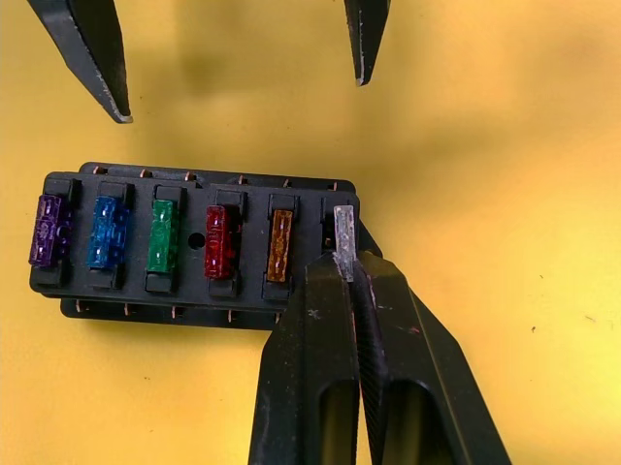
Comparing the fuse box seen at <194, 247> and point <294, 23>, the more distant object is point <294, 23>.
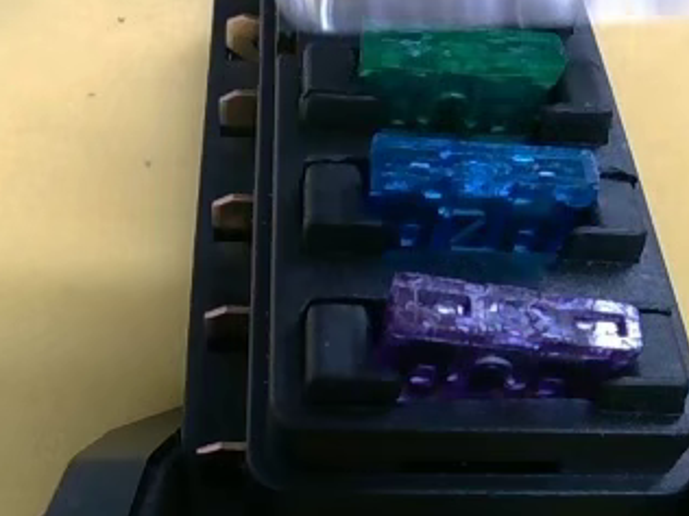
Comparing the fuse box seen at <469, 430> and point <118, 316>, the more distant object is point <118, 316>.
